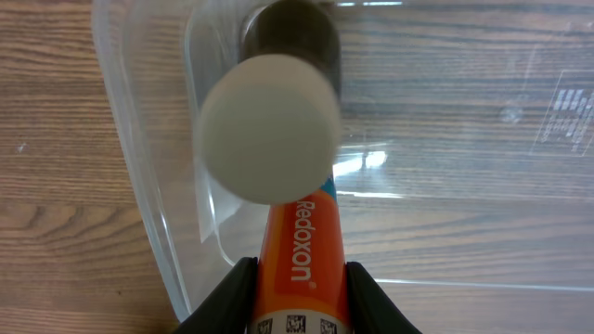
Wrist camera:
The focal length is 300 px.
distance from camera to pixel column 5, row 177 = 21.0cm
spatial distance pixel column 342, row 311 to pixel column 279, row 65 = 6.1cm
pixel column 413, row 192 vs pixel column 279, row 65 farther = Pixel column 413, row 192
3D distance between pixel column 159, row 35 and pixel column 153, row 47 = 0.8cm
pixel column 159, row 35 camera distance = 15.9cm
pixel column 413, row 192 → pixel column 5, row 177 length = 28.2cm
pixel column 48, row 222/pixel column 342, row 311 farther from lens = Pixel column 48, row 222
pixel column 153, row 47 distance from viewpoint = 16.3cm
